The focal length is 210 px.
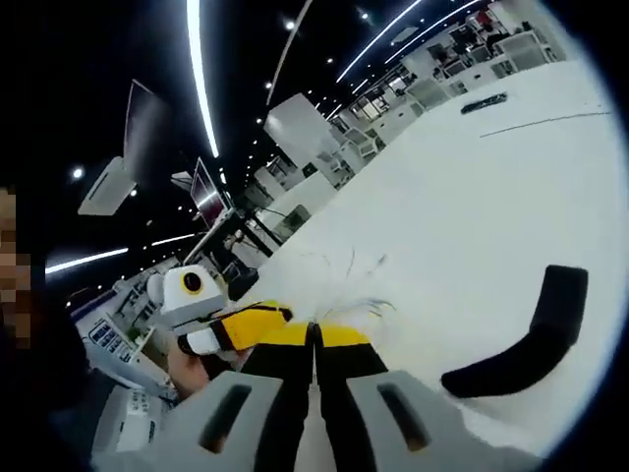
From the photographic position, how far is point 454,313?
101mm

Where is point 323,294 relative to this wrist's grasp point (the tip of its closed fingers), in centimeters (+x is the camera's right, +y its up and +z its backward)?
(0.0, -1.4, -10.3)

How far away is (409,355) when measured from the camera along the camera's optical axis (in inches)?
3.99

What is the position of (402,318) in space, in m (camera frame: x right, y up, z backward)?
(0.063, -0.060, -0.130)

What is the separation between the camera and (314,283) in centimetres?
26.8

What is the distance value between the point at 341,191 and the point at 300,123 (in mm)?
4367

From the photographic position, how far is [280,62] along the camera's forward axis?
2.708 meters

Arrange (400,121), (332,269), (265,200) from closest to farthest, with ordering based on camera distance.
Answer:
(332,269) < (400,121) < (265,200)

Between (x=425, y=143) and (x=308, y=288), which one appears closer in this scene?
(x=308, y=288)

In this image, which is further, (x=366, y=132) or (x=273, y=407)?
(x=366, y=132)

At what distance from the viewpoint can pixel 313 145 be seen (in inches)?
168.50

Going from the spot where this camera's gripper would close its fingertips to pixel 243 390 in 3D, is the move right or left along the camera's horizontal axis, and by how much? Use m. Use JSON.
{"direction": "left", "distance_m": 0.034}

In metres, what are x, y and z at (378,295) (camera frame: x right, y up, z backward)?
(0.056, -0.053, -0.167)

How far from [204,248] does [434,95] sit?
2.298 metres

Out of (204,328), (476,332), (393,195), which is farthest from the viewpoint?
(393,195)

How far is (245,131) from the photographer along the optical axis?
439.4 cm

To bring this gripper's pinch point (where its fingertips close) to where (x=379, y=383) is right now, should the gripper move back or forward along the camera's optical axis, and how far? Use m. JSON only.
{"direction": "back", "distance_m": 0.076}

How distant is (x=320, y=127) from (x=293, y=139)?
71.8 centimetres

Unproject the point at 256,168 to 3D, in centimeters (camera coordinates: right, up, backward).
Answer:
(-153.5, 173.9, -521.0)

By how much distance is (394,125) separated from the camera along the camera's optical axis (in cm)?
225.3

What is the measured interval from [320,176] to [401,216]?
1.918 meters

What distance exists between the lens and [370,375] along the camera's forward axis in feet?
0.195

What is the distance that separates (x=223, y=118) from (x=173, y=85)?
1.770 m

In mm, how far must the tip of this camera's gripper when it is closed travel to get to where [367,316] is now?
46

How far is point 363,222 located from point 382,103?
5.590m

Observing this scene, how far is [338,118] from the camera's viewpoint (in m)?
4.796
